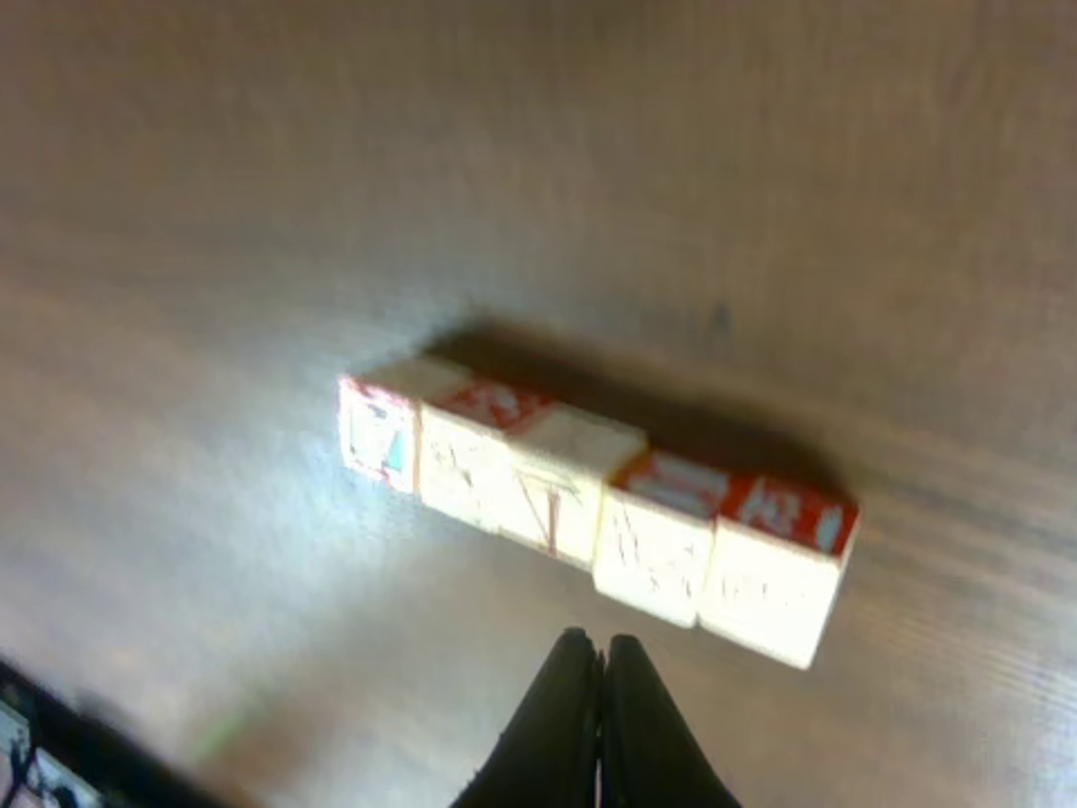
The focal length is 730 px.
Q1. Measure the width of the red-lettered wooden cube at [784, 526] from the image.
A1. 2.9 centimeters

